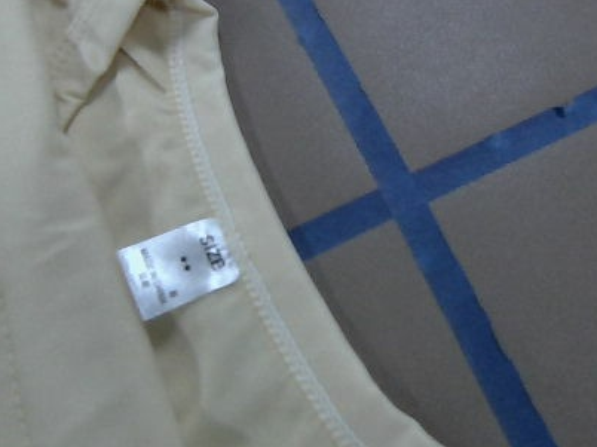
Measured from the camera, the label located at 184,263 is 18.2 cm away.
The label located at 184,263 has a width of 2.6 cm.
